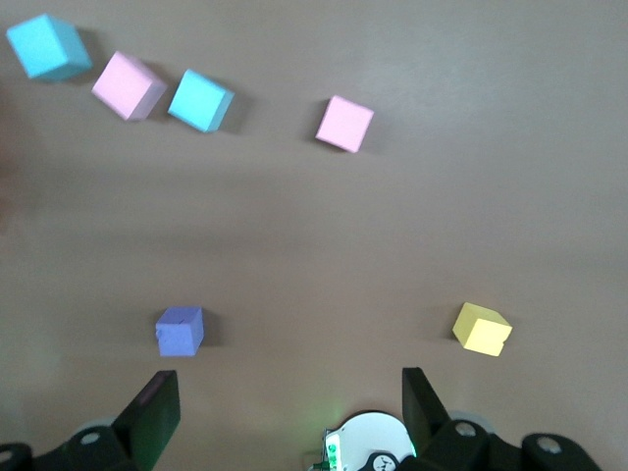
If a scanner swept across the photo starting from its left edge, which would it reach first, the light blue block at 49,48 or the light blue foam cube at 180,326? the light blue block
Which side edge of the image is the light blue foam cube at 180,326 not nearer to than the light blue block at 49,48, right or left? left
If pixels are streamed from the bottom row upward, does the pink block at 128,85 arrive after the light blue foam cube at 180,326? yes
